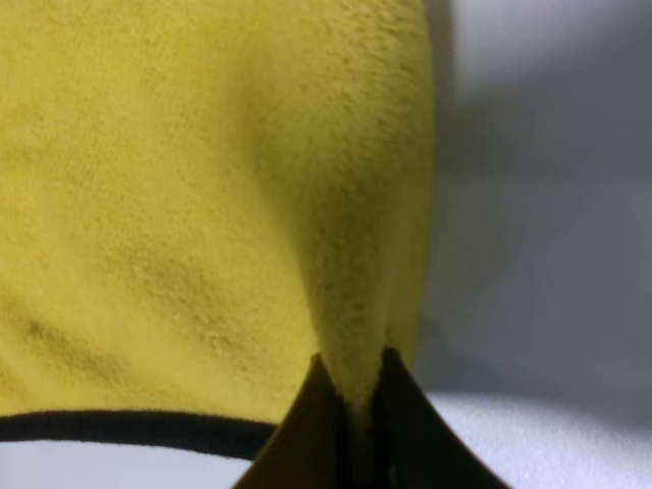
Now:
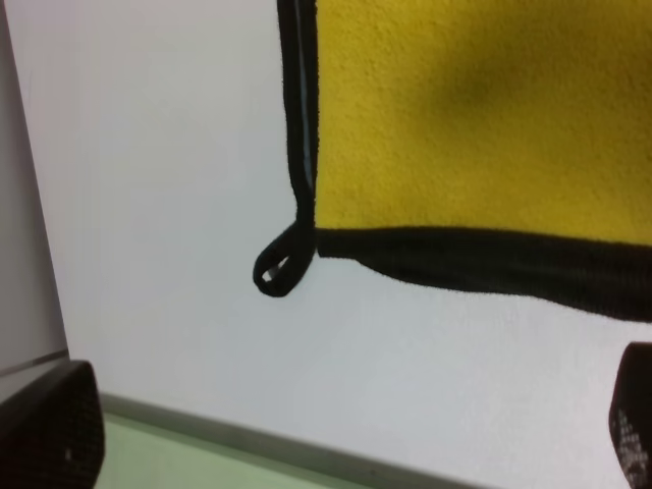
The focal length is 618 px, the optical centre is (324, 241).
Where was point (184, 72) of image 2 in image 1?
out of view
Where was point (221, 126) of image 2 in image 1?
out of view
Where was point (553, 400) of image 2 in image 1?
out of view
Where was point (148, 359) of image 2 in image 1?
out of view
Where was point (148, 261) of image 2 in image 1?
out of view
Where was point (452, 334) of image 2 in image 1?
out of view
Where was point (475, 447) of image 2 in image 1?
out of view
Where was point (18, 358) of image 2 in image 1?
out of view
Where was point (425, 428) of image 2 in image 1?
out of view
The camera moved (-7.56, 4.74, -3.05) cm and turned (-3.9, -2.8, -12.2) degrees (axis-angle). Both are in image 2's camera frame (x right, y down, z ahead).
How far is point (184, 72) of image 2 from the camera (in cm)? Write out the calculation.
In image 1: out of view, so can't triangulate
Depth ≈ 28.0 cm
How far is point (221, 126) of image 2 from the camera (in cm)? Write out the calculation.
In image 1: out of view, so can't triangulate
Depth ≈ 27.2 cm
